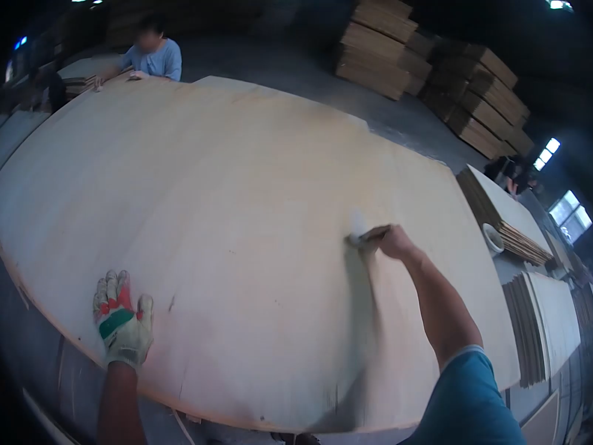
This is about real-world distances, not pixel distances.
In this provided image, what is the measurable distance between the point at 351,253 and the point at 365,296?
0.123 meters

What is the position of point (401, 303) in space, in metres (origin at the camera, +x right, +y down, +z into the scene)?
(0.260, 0.208, 0.504)

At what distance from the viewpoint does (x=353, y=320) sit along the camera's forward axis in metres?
0.455

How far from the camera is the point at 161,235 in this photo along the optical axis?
0.450m

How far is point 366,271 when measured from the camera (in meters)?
0.554

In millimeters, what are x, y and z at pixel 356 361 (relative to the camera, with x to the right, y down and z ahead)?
(116, 290, 395)

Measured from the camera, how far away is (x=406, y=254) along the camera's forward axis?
0.452 metres

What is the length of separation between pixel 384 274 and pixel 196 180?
548mm

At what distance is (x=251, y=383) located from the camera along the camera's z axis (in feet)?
1.063

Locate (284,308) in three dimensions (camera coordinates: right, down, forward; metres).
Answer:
(-0.026, 0.173, 0.437)

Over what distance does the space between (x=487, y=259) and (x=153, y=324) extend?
120.0 centimetres

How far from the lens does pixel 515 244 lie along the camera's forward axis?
6.283 ft

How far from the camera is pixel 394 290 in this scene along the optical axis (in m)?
0.526

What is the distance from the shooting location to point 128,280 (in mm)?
357

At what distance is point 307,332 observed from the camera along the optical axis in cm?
41.6
